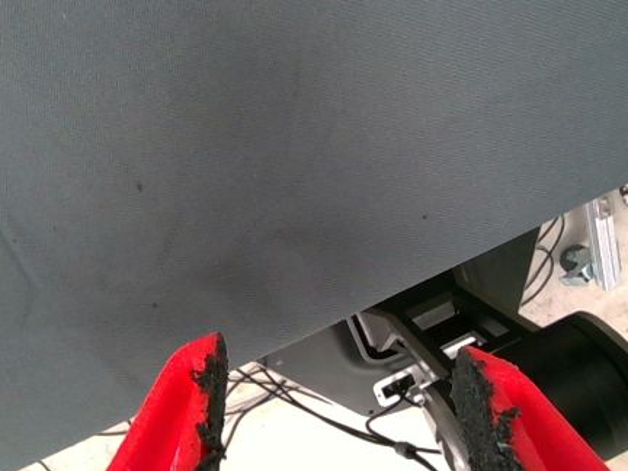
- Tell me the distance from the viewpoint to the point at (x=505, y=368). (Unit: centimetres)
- 8.9 centimetres
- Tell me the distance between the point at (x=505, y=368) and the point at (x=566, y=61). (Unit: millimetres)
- 155 millimetres
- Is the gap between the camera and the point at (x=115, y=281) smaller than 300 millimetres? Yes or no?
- Yes
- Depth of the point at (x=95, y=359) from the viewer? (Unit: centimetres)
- 20.2 centimetres
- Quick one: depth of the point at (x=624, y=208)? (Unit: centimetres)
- 129.9 centimetres
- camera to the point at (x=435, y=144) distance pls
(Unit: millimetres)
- 204 millimetres
